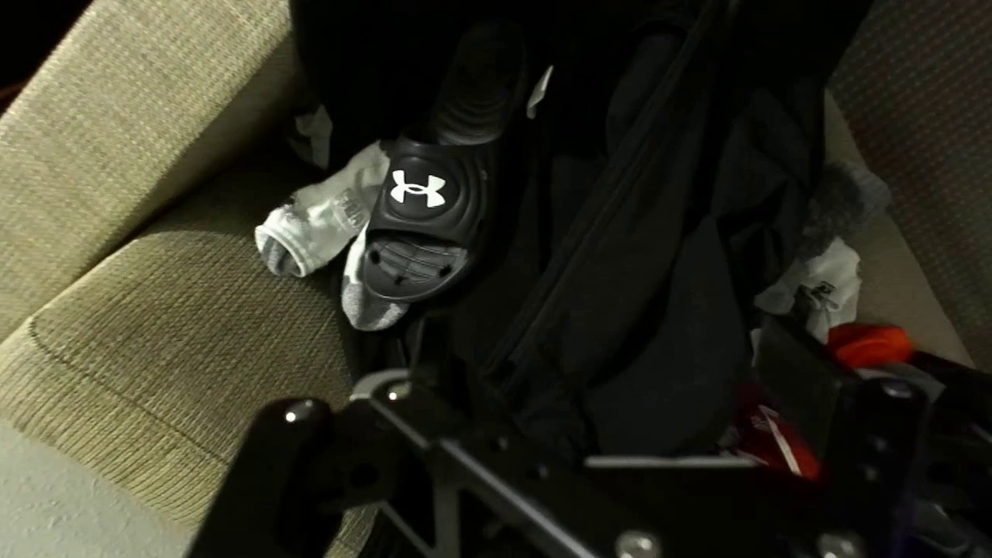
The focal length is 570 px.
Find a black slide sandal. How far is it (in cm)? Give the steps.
Pixel: (435, 206)
Opposite edges: (394, 145), (496, 175)
Size in pixels = √((496 - 394)² + (175 - 145)²) = 106 px
Real size ≈ 9.2 cm
Depth = focal length × real size / size in pixels = 570 × 9.2 / 106 = 49.5 cm
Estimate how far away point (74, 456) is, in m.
0.452
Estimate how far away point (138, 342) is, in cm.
44.6
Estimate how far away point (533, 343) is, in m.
0.523
